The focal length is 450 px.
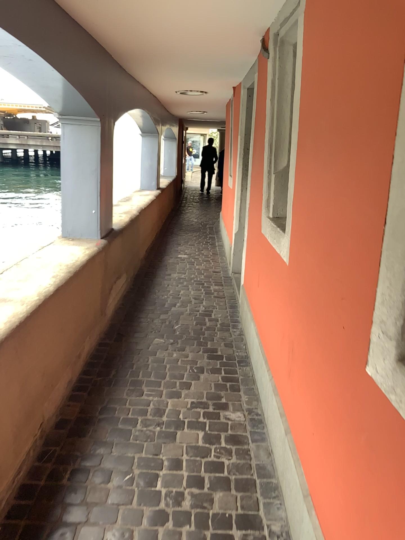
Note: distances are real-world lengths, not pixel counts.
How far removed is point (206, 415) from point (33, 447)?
85 cm

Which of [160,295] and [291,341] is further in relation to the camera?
[160,295]

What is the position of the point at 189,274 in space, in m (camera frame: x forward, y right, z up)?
(4.89, -0.13, -0.11)

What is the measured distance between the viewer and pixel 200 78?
14.2 ft

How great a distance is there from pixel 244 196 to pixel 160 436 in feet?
9.29

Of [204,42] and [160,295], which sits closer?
[204,42]

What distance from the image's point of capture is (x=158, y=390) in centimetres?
257

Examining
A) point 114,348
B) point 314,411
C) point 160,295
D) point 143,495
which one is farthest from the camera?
point 160,295

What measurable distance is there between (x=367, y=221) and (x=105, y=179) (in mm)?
2816

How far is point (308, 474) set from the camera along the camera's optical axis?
1.53 metres

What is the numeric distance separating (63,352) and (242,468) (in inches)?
44.3

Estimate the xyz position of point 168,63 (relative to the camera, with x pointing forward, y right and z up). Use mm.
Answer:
(3602, -263, 1604)

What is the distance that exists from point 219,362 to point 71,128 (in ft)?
6.25

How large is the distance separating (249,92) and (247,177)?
79 cm

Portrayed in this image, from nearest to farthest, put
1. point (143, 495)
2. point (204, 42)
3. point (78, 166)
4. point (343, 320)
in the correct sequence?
1. point (343, 320)
2. point (143, 495)
3. point (204, 42)
4. point (78, 166)

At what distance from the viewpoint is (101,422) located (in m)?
2.26

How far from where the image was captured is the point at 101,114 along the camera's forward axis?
333 centimetres

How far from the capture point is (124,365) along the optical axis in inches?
112

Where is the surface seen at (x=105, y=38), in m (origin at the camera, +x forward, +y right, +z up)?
(2.71, -0.58, 1.36)

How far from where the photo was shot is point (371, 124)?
3.41ft

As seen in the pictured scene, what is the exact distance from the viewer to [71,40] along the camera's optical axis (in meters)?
2.39

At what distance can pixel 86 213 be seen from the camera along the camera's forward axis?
11.1ft

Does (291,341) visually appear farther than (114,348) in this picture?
No
